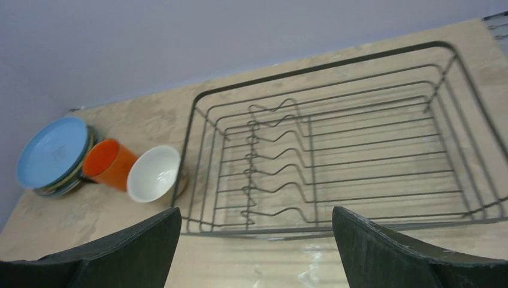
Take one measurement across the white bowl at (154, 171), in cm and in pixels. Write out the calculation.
True size ≈ 11.6 cm
Edges: (130, 197), (176, 151)
Size in pixels = sqrt((176 - 130)^2 + (197 - 151)^2) = 65 px
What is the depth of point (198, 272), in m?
0.42
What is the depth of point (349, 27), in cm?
53.5
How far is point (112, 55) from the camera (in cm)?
63.9
